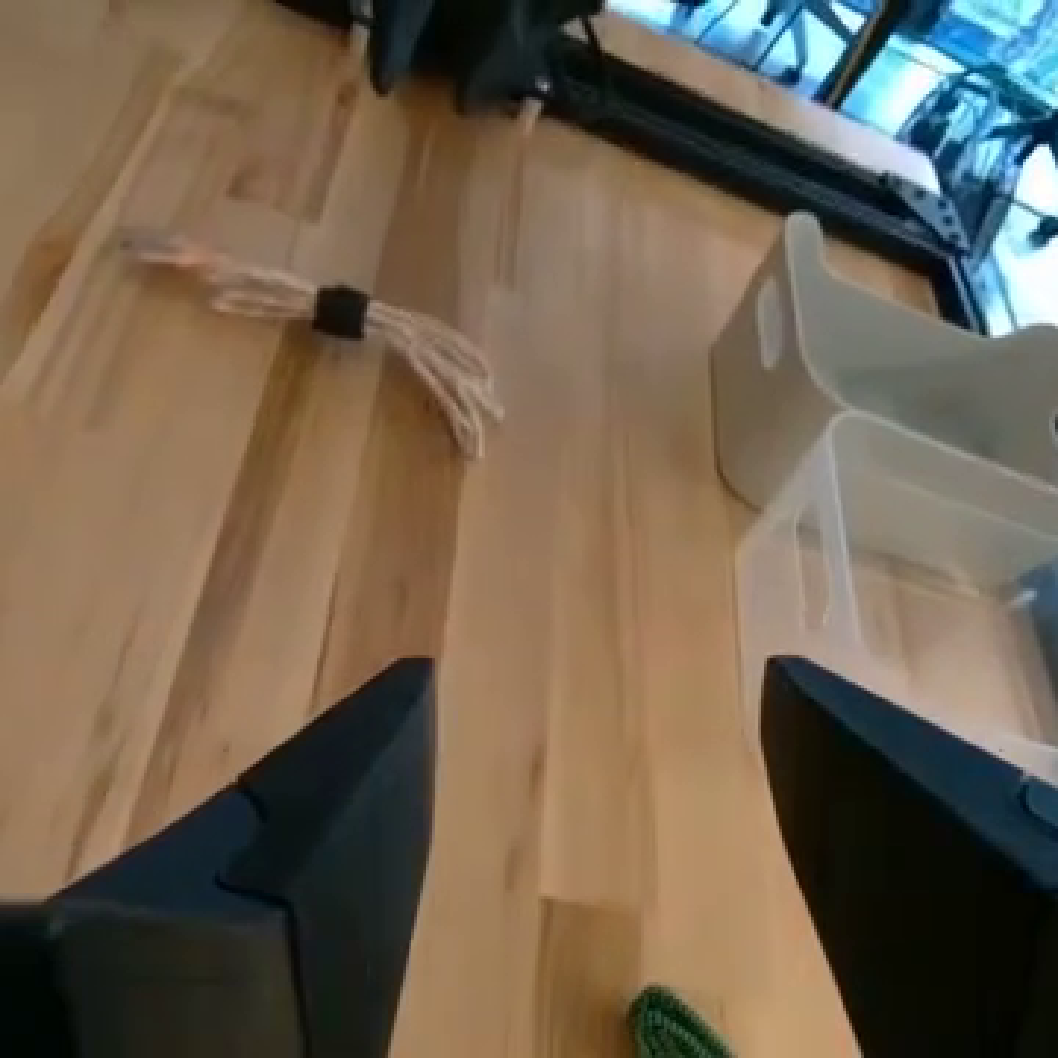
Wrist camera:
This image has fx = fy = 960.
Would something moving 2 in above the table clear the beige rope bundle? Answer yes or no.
yes
